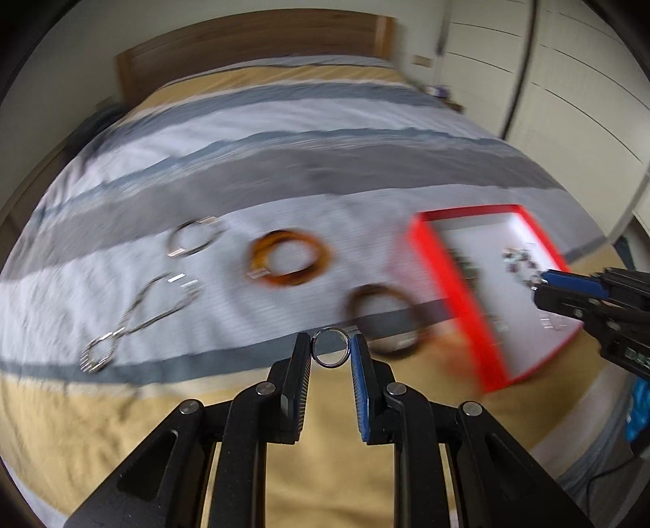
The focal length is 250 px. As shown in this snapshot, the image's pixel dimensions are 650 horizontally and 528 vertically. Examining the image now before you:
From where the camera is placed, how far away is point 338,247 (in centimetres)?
26.8

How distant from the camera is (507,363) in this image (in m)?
0.199

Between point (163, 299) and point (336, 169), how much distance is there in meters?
0.303

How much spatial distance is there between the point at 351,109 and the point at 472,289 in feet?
2.017

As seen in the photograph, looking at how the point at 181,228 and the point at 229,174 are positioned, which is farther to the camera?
the point at 229,174

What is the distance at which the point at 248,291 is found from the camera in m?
0.228

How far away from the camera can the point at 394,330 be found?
0.212 meters

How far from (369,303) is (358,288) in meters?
0.018

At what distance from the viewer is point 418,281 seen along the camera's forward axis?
249mm

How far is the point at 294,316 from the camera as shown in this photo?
0.215 m

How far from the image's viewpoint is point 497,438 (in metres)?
0.045

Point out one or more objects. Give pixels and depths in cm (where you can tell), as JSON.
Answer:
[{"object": "amber bangle", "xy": [321, 260]}, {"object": "dark brown bangle", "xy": [356, 301]}, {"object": "box", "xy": [443, 260], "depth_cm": 22.9}, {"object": "silver necklace", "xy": [138, 321]}, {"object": "plain silver ring", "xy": [330, 363]}, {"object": "silver bangle", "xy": [179, 248]}]

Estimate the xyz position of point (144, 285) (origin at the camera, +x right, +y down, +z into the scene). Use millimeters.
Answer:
(-210, 10, 226)

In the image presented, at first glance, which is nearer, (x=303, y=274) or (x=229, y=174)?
(x=303, y=274)

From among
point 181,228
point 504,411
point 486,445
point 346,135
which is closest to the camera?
point 486,445

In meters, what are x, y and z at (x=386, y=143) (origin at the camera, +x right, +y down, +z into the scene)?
(0.113, -0.269, 0.450)

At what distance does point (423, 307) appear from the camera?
23.0 centimetres

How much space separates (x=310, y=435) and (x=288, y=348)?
0.073m
